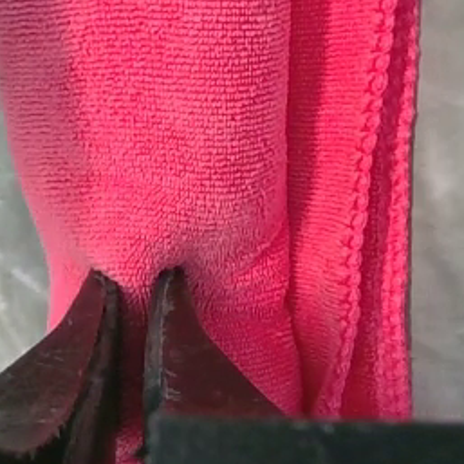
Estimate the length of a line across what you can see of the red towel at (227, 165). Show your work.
Physical span ≈ 7.8 cm
Edge pixels: (20, 175), (407, 157)
Span in the image = √((407 − 20)² + (175 − 157)²) = 387 px
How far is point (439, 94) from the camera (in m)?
0.135
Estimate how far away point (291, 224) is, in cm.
15.5
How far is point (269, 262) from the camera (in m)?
0.150
